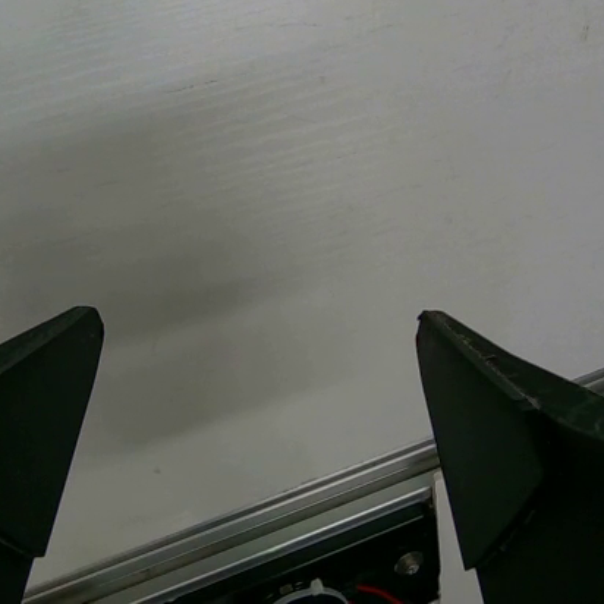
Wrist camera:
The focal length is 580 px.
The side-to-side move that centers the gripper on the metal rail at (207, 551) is 3.2 centimetres left.
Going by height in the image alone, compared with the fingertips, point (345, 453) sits lower.
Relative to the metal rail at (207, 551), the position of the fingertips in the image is higher.
